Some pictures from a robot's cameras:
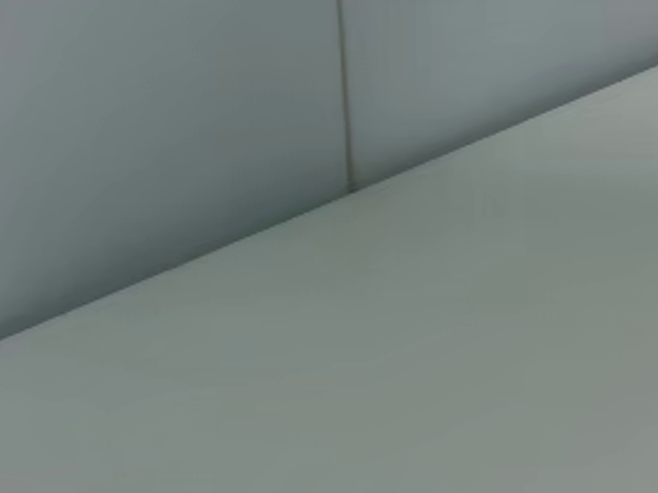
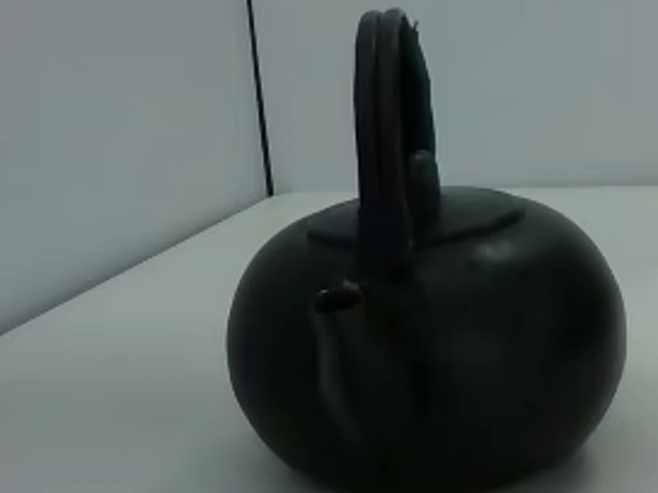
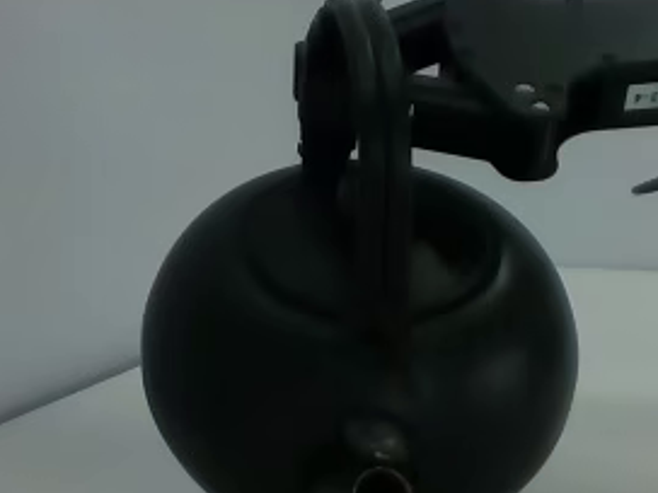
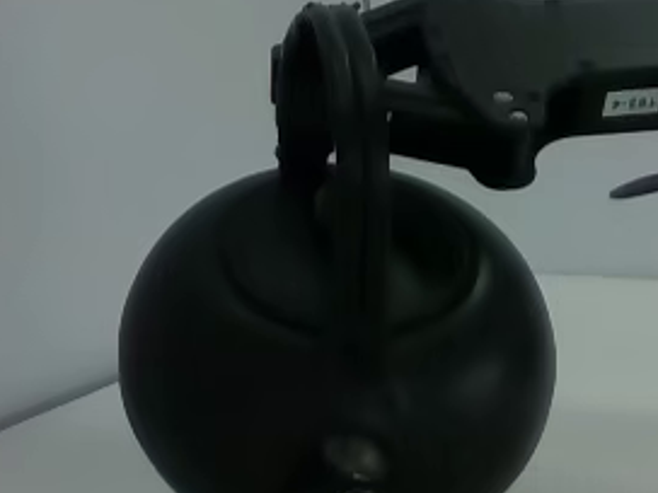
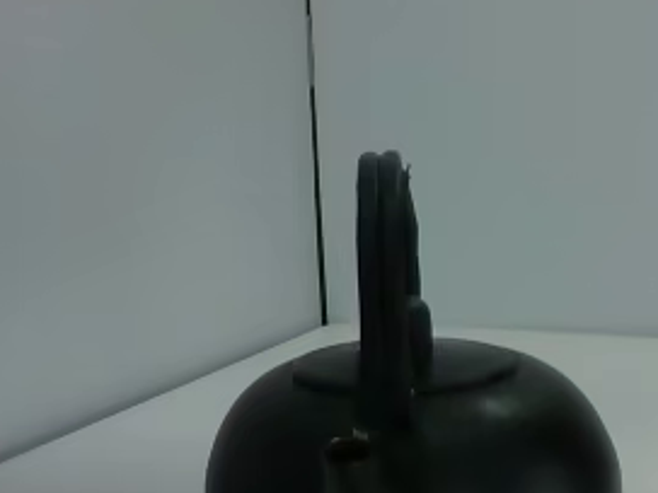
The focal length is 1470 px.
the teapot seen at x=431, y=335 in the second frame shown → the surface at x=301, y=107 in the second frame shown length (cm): 52.3
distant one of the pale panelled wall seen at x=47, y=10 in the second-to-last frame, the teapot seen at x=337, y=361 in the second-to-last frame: pale panelled wall
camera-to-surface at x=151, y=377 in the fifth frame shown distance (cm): 82.0
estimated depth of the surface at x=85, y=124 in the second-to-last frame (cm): 72.9
